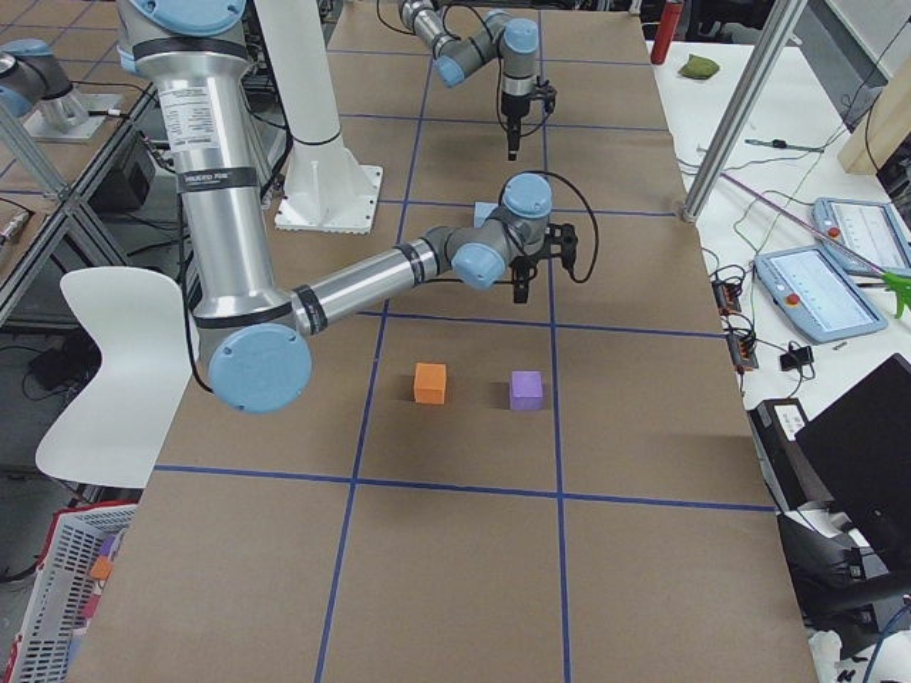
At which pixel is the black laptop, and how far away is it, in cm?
(860, 446), 86.2 cm
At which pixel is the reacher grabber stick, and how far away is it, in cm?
(900, 281), 134.1 cm
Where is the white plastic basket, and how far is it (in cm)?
(51, 623), 149.0 cm
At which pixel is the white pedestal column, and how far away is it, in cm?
(325, 185), 136.4 cm
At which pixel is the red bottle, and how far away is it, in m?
(666, 30), 1.987 m
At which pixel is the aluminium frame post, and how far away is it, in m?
(779, 33), 1.020 m
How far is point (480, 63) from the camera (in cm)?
128.9
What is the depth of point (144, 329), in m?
1.551
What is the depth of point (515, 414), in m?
1.098
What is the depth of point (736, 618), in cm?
88.6
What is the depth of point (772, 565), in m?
0.932
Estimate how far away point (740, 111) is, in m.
1.159
